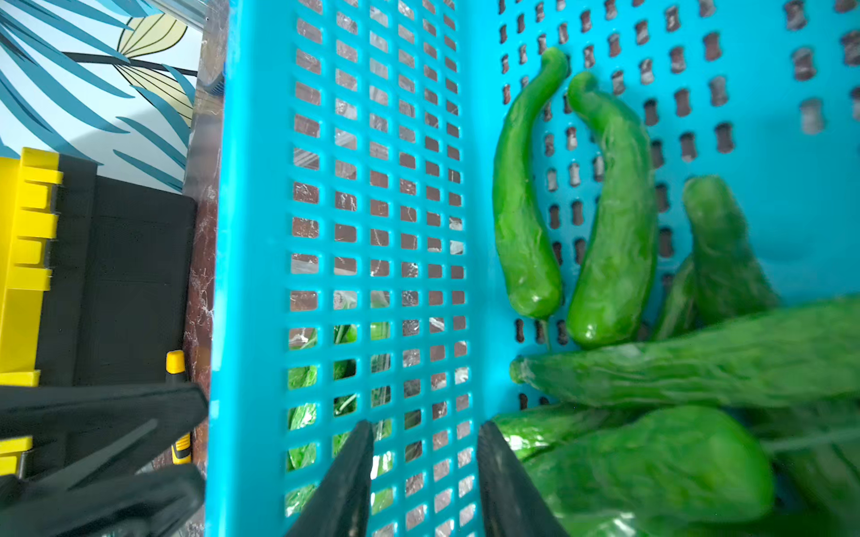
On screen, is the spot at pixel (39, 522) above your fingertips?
No
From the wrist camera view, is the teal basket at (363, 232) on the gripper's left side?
Yes
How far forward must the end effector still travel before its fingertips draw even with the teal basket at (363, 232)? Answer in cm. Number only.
5.2
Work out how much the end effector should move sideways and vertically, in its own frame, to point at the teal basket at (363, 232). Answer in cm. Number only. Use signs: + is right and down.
[-2.5, -4.5]
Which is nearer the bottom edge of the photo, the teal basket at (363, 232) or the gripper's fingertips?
The gripper's fingertips
